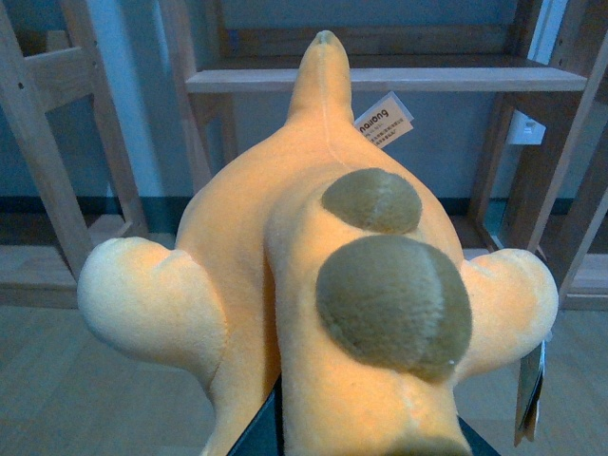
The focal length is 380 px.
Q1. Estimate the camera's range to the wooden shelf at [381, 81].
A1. Roughly 59.7 cm.

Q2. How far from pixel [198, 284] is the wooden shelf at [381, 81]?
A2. Roughly 56.1 cm in a straight line.

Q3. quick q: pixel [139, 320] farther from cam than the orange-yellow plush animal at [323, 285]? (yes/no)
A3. Yes

